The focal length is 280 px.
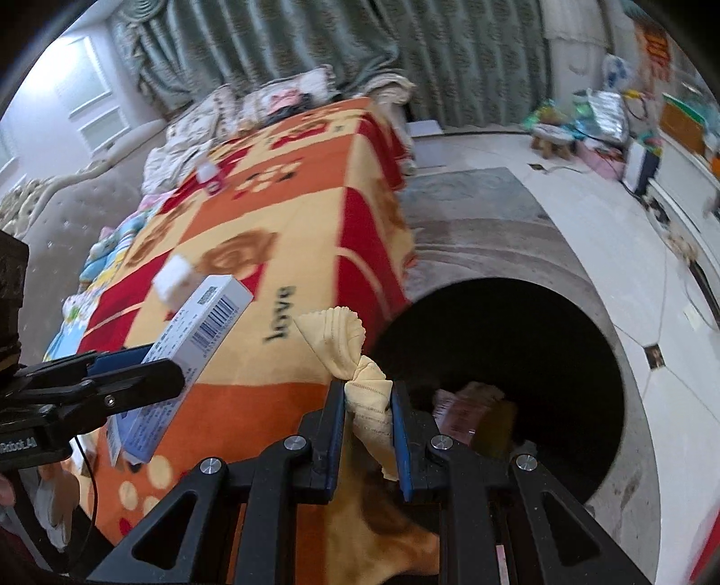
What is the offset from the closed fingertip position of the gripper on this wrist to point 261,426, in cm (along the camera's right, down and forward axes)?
(-7.3, 3.9, 4.9)

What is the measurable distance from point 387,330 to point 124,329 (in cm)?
40.7

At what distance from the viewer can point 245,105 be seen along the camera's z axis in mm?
1269

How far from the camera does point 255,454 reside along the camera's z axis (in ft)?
0.549

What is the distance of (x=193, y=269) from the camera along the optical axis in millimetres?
281

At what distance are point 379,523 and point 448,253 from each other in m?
0.850

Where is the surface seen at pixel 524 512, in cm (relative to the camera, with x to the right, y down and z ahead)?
(4.0, 4.7, 4.7)

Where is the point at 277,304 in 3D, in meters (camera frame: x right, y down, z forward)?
(-0.076, -0.014, 0.242)

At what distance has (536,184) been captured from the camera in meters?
1.015

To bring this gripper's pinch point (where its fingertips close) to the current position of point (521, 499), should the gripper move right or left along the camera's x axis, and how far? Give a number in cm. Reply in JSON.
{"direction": "right", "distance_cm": 3.9}

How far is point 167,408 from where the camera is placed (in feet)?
0.335

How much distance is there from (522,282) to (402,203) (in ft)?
3.410

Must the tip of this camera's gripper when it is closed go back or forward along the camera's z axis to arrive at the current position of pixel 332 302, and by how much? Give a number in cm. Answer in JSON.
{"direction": "forward", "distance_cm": 9.9}

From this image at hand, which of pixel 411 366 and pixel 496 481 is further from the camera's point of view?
pixel 411 366

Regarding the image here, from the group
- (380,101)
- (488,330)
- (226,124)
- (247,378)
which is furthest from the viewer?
(226,124)

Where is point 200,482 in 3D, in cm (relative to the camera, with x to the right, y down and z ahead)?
(-4.3, 4.3, 5.6)

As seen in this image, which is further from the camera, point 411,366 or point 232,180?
point 232,180

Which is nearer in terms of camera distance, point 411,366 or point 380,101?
point 411,366

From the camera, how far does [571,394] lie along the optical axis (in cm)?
19.2

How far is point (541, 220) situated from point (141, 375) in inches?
46.96

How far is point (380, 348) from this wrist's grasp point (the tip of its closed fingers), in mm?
80

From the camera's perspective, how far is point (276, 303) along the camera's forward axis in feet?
0.799

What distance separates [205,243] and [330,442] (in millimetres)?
402

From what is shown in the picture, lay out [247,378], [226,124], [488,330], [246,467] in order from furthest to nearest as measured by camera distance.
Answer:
[226,124]
[488,330]
[247,378]
[246,467]

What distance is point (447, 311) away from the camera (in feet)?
0.761

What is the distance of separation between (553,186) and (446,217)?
0.639 metres

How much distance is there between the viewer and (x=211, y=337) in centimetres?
11.8
